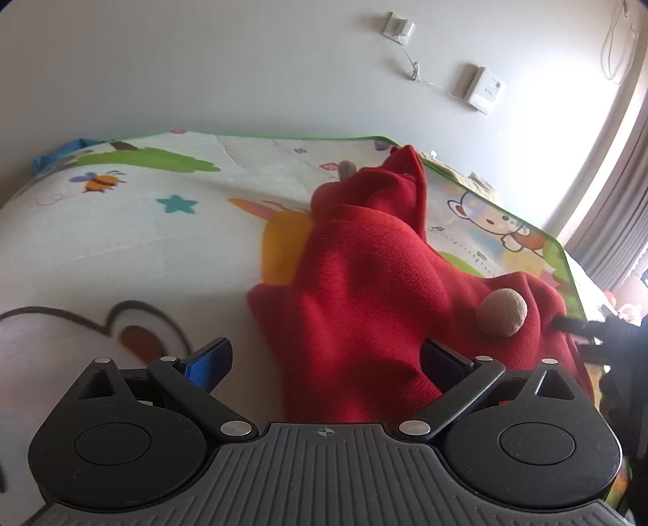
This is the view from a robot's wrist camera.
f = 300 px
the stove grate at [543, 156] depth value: not in the image
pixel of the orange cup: not visible
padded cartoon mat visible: yes
